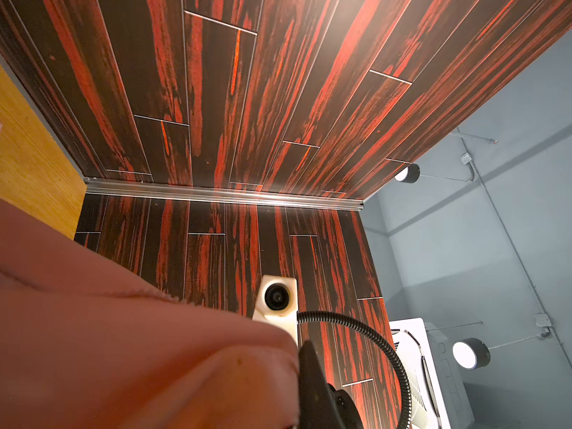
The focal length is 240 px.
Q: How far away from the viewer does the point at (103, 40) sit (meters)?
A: About 0.400 meters.
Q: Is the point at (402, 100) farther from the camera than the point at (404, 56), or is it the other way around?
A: The point at (402, 100).
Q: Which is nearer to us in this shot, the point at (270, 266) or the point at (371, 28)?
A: The point at (371, 28).
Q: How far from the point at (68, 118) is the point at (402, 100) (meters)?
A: About 0.729 meters.
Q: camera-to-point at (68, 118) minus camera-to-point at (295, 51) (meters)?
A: About 0.094 meters.
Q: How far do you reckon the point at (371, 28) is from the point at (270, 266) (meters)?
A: About 0.630 meters.
